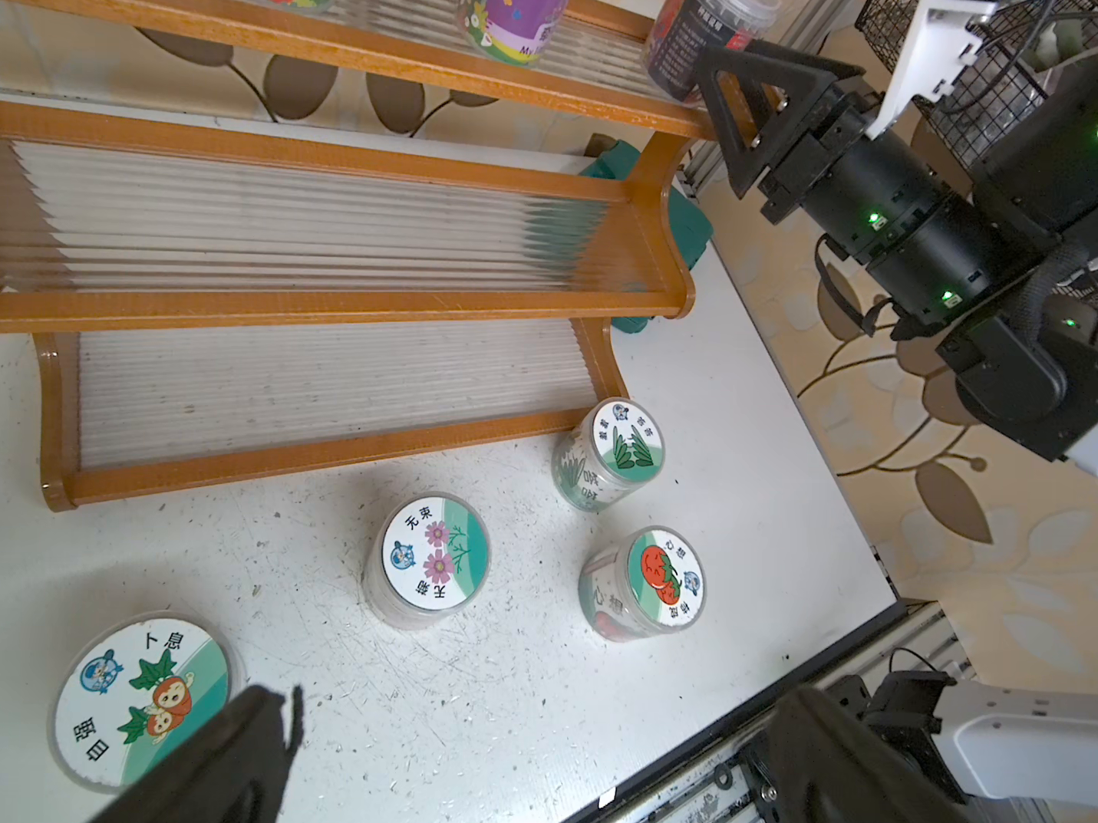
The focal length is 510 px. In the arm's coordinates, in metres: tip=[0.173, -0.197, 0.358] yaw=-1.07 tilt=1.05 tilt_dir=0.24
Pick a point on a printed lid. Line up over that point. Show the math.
Printed lid: pixel (142, 700)
Spot straight below the gripper: (334, 733)
Error right in the image ≈ -0.108 m
Error up in the image ≈ 0.013 m
Image right, in the arm's axes = (cos(yaw), sin(yaw)) = (cos(-1.07), sin(-1.07)) = (0.480, -0.877)
Image up, in the arm's axes = (-sin(yaw), cos(yaw)) = (0.877, 0.480)
Move = error right × image right + error up × image up = -0.108 × (0.480, -0.877) + 0.013 × (0.877, 0.480) = (-0.040, 0.101) m
Goal = tip + move = (0.173, -0.197) + (-0.040, 0.101) = (0.133, -0.096) m
Distance to move = √((-0.040)² + 0.101²) = 0.109 m
Lined up before the move (within 0.02 m)? 0.109 ≥ 0.02, so no
